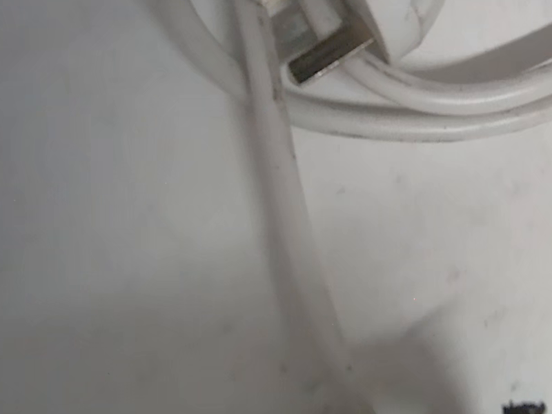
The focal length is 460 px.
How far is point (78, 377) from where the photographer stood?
10.1cm

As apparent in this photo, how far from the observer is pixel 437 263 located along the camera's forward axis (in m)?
0.096

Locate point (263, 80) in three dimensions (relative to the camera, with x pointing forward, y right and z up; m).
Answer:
(0.098, -0.002, 0.024)

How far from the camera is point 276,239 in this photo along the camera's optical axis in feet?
0.328

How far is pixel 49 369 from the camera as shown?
0.334 ft

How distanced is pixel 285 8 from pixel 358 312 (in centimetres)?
6.4

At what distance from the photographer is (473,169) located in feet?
0.319

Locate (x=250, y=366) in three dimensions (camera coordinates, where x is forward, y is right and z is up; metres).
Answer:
(0.098, -0.004, -0.029)

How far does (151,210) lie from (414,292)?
5.5 cm

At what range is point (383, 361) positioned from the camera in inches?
3.72

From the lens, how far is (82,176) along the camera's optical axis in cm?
10.6

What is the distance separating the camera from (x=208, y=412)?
0.320 ft

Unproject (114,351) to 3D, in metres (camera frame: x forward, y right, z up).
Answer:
(0.101, -0.028, -0.025)

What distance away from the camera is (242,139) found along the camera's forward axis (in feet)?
0.340

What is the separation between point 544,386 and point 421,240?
1.57 inches

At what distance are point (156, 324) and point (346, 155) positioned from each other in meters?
0.048

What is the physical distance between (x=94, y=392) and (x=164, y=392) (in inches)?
0.47
